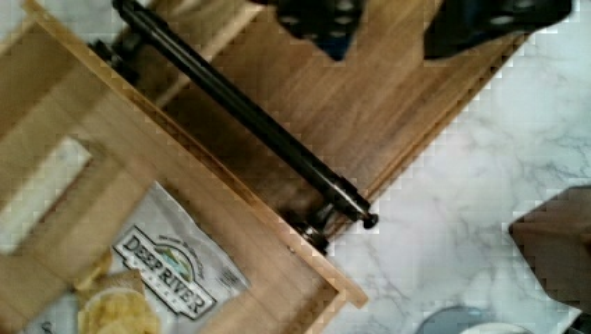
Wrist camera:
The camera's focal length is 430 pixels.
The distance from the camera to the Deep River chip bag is 375 mm.
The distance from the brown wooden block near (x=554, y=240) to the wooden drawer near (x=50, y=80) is 473 mm.
